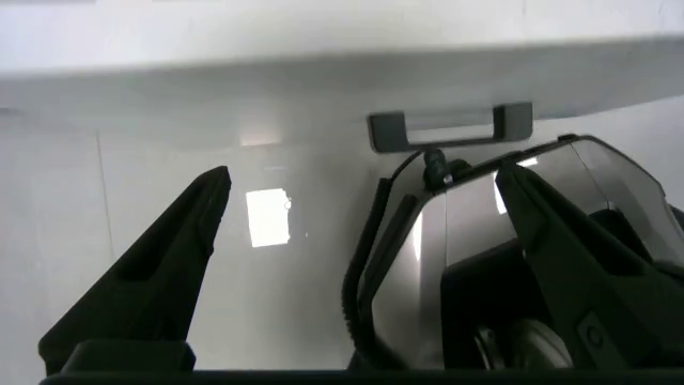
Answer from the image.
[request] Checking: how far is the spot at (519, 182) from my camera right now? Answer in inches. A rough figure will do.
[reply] Estimated at 4 in.
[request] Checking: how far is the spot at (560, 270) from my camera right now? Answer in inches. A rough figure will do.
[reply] Estimated at 4 in.
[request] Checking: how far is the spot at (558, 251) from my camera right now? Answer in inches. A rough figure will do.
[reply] Estimated at 4 in.
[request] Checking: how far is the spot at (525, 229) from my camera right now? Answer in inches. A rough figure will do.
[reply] Estimated at 4 in.
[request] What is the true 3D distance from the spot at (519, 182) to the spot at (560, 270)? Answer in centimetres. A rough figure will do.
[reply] 3 cm
